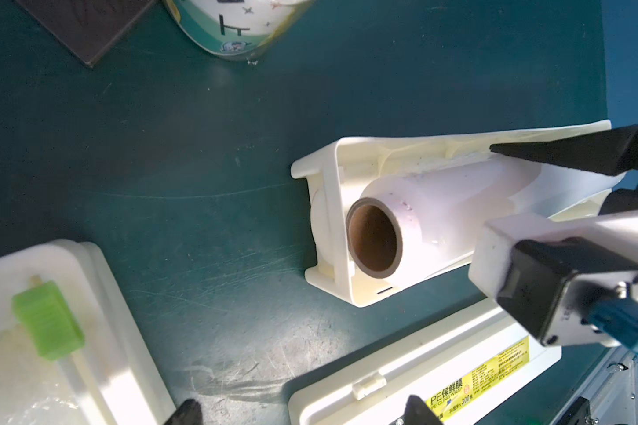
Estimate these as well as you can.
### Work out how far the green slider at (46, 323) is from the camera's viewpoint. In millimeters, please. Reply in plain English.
From the viewpoint of this photo, the green slider at (46, 323) is 92 mm away.

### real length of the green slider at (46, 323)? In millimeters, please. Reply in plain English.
The true length of the green slider at (46, 323), not its pixel size, is 23 mm.

